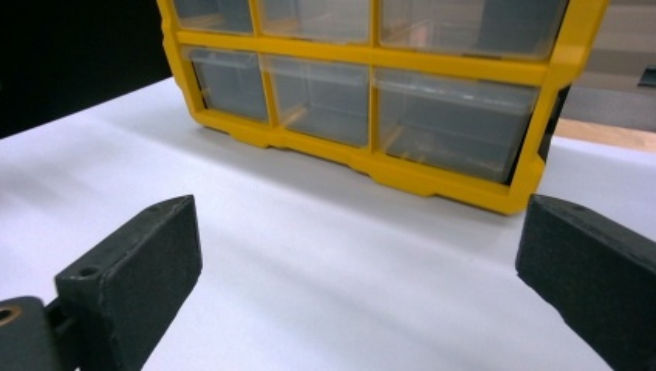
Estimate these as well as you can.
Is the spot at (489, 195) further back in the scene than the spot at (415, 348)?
yes
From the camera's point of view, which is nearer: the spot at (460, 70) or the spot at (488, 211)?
the spot at (460, 70)
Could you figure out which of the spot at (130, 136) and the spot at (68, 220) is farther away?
the spot at (130, 136)
